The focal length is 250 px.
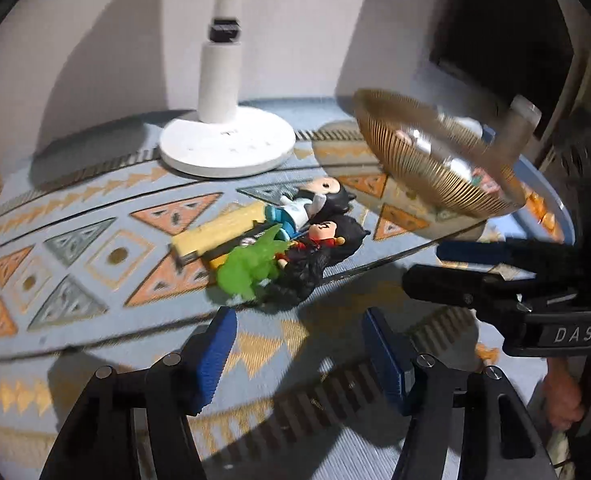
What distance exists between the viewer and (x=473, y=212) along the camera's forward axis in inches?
8.21

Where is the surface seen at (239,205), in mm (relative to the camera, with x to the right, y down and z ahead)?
(-47, -30, 207)

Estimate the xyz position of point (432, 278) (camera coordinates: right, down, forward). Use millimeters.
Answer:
(68, 19, 108)

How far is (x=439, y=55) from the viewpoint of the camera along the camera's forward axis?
0.255 metres

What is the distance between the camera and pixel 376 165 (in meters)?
0.299

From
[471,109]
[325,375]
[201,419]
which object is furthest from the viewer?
[471,109]

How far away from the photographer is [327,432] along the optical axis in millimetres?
107

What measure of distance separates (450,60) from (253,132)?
34.0 cm

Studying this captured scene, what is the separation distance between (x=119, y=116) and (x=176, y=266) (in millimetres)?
277

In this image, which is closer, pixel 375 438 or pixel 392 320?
pixel 375 438

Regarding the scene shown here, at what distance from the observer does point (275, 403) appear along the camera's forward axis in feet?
0.377

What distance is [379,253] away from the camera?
0.657ft

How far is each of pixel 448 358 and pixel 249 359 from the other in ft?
0.473

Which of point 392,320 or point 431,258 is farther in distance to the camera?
point 431,258

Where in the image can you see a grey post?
(518, 127)

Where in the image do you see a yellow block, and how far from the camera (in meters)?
[218, 233], 0.169 meters

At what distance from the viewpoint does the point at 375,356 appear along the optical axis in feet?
0.299

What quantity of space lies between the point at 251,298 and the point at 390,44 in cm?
46.6

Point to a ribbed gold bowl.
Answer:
(429, 166)

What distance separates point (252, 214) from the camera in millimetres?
186
